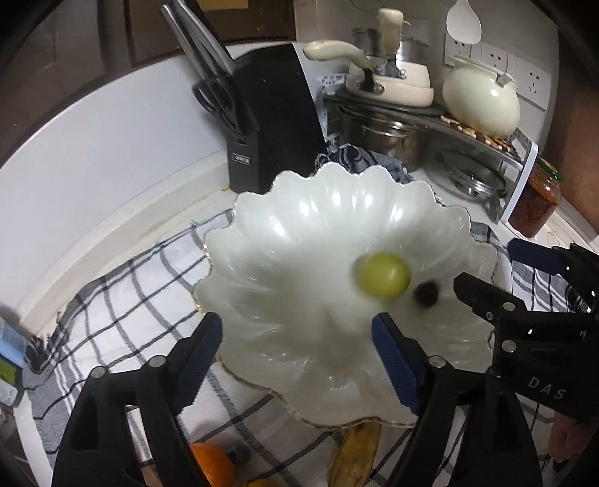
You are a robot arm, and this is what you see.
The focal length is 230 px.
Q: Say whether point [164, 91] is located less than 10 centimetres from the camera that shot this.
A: No
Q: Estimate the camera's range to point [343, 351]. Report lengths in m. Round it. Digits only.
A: 0.19
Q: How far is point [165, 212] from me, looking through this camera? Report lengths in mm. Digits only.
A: 333
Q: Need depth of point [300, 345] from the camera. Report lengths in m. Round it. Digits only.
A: 0.19
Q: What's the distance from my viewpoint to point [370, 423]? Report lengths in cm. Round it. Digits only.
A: 13
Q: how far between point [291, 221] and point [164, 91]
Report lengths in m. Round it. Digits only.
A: 0.27
